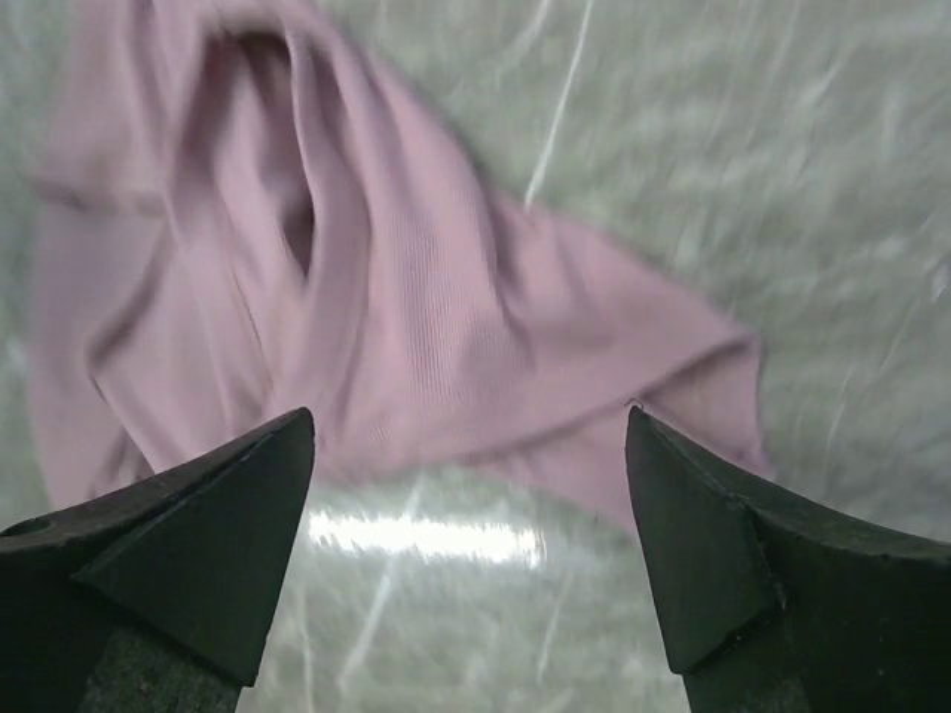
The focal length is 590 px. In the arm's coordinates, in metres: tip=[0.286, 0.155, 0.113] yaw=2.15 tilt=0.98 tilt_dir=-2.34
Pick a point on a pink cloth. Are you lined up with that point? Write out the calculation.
Pink cloth: pixel (269, 241)
Going straight down, the gripper lands at: (552, 413)
Error right in the picture ≈ -0.140 m
Error up in the picture ≈ 0.083 m
Picture right, in the arm's axes = (cos(yaw), sin(yaw)) = (cos(2.15), sin(2.15)) = (-0.547, 0.837)
Picture up, in the arm's axes = (-sin(yaw), cos(yaw)) = (-0.837, -0.547)
Move = error right × picture right + error up × picture up = -0.140 × (-0.547, 0.837) + 0.083 × (-0.837, -0.547) = (0.007, -0.163) m
Goal = tip + move = (0.286, 0.155) + (0.007, -0.163) = (0.293, -0.008) m
Length of the move = √(0.007² + (-0.163)²) = 0.163 m
Lined up (within 0.02 m)? 0.163 ≥ 0.02, so no
